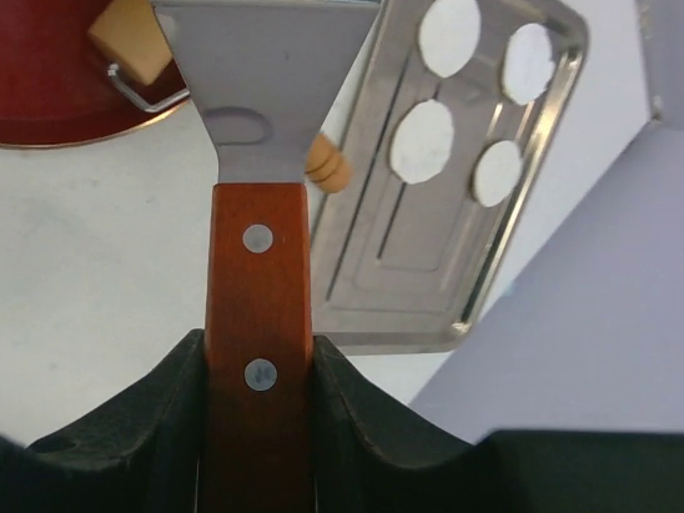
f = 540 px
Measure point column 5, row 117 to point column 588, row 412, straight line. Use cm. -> ~57.4 cm
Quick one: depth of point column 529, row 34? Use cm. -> ~50.7 cm
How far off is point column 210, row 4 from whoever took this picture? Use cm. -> ~10.5 cm
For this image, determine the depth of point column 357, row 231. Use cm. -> ~47.2 cm
